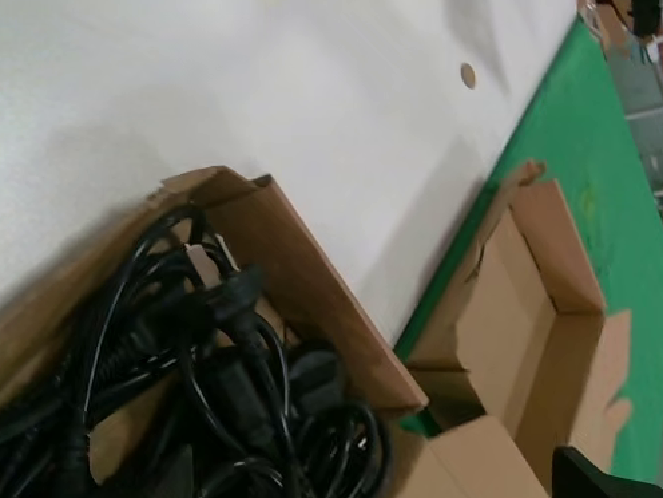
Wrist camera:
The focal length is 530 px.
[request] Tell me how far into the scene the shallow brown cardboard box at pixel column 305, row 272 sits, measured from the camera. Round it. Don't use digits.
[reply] twenty-eight centimetres
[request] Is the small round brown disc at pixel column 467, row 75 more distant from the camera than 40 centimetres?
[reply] yes
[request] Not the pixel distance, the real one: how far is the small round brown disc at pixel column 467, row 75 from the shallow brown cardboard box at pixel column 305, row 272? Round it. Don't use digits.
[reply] thirty-four centimetres
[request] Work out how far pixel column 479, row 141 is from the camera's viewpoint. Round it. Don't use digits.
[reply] fifty-two centimetres
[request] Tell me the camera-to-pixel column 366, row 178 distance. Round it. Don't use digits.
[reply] thirty-nine centimetres
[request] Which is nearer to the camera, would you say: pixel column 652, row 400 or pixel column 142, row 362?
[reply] pixel column 142, row 362
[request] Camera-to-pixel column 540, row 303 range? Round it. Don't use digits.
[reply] fifty-six centimetres
